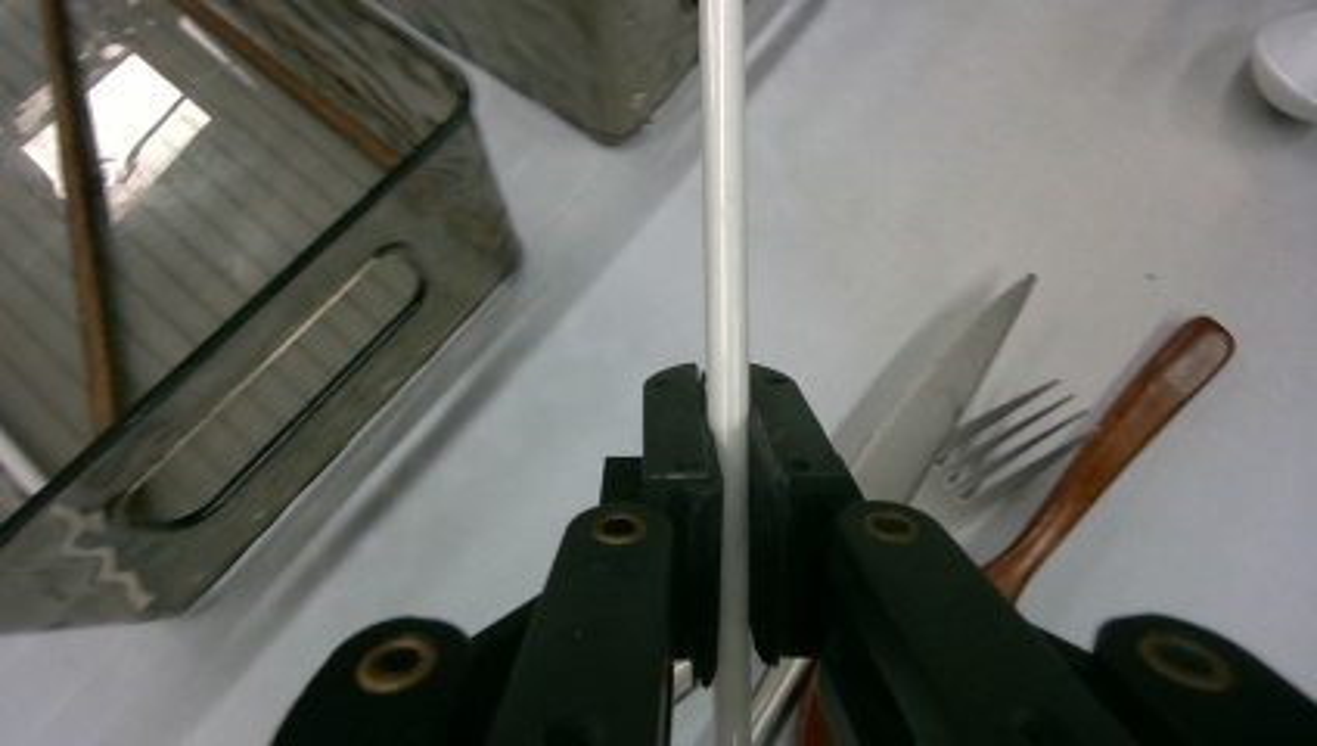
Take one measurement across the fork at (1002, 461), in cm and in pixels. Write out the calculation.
True span ~ 2.5 cm
Opposite edges: (970, 420), (1024, 489)
Span in the image = sqrt((1024 - 970)**2 + (489 - 420)**2) = 88 px
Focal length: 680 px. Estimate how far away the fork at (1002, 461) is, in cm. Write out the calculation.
Depth = focal length * true span / span in the image = 680 * 2.5 / 88 = 19.3 cm
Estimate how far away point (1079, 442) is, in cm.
20.1
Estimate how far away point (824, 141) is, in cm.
22.9
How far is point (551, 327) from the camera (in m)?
0.212
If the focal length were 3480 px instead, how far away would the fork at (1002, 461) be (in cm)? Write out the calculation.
Depth = focal length * true span / span in the image = 3480 * 2.5 / 88 = 98.9 cm
